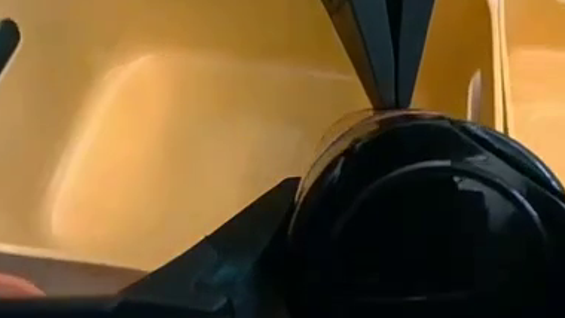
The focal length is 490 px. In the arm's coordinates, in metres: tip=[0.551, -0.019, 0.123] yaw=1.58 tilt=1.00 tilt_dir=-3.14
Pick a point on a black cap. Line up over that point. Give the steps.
Black cap: pixel (430, 242)
Going straight down, the gripper lands at: (401, 205)
Error right in the picture ≈ 0.001 m
Error up in the picture ≈ -0.021 m
Picture right, in the arm's axes = (cos(yaw), sin(yaw)) = (cos(1.58), sin(1.58)) = (-0.009, 1.000)
Picture up, in the arm's axes = (-sin(yaw), cos(yaw)) = (-1.000, -0.009)
Move = error right · picture right + error up · picture up = 0.001 · (-0.009, 1.000) + (-0.021) · (-1.000, -0.009) = (0.021, 0.001) m
Target = tip + move = (0.551, -0.019) + (0.021, 0.001) = (0.572, -0.018) m
Distance to move = √(0.021² + 0.001²) = 0.021 m
Lined up before moving (within 0.02 m)? 0.021 ≥ 0.02, so no
